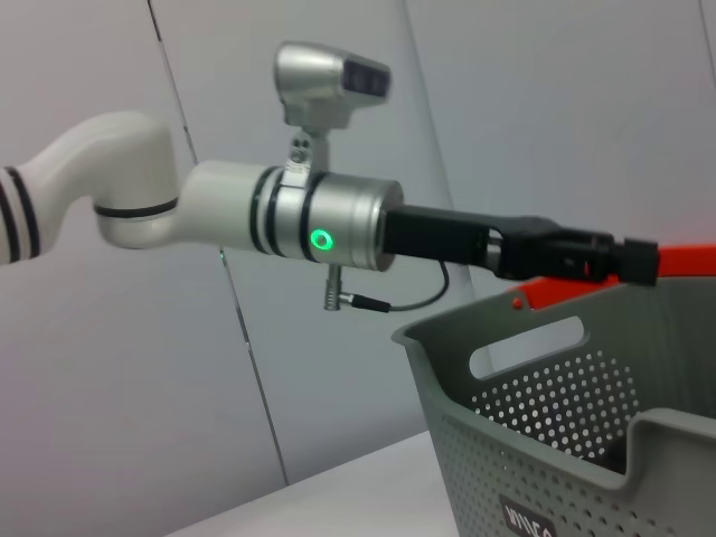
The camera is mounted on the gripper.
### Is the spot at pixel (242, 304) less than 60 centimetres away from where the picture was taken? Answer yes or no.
No

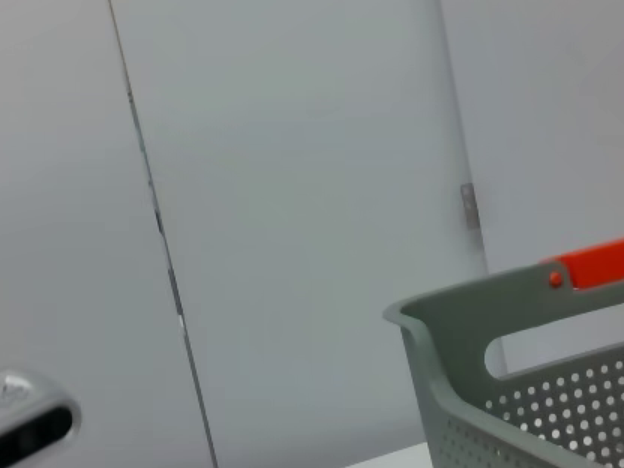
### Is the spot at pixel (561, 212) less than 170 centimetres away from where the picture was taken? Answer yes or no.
Yes

